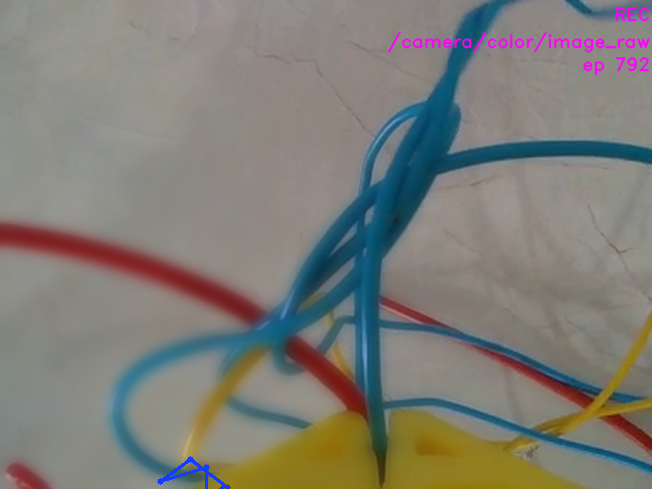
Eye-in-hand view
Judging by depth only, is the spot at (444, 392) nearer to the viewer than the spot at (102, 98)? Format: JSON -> {"result": true}
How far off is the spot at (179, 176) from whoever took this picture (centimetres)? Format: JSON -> {"result_cm": 28.0}
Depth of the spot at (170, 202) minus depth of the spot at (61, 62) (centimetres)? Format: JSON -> {"result_cm": -9.3}
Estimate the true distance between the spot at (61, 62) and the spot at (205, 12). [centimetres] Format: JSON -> {"result_cm": 11.1}
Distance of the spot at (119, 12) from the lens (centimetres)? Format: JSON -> {"result_cm": 35.3}
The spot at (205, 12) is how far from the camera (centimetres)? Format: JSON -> {"result_cm": 30.8}
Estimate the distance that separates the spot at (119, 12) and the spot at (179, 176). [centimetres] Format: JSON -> {"result_cm": 13.0}
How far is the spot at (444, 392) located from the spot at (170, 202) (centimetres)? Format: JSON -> {"result_cm": 14.8}
